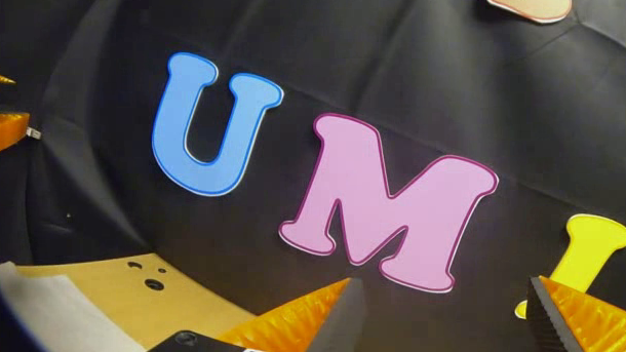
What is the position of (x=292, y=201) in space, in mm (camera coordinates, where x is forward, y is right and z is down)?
(664, -42, 58)

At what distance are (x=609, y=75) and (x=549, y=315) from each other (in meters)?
0.71

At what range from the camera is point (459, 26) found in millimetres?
549

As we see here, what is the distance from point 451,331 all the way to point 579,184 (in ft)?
1.48

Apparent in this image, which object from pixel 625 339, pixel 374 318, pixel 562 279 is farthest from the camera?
pixel 374 318

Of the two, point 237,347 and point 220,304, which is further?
point 220,304

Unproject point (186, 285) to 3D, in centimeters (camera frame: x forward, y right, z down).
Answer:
(87.1, -40.3, 35.6)

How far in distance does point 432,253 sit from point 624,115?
537 millimetres

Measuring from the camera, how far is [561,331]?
3.00 inches

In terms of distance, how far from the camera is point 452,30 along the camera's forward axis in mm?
551

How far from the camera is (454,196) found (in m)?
0.56

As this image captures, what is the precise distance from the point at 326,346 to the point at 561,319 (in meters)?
0.08

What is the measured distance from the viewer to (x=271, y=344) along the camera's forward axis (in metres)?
0.10

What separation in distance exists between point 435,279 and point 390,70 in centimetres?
47.3

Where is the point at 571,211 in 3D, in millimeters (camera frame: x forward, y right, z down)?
(493, 487, 97)

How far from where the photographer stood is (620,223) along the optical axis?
1.490ft

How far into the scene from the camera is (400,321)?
2.054 feet

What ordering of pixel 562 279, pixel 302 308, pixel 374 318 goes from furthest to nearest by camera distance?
pixel 374 318 → pixel 562 279 → pixel 302 308

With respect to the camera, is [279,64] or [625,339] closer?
[625,339]

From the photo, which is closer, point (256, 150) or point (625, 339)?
point (625, 339)

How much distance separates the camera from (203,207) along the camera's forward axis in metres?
0.73

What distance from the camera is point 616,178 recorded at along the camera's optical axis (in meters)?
0.46

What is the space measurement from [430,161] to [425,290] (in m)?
0.30
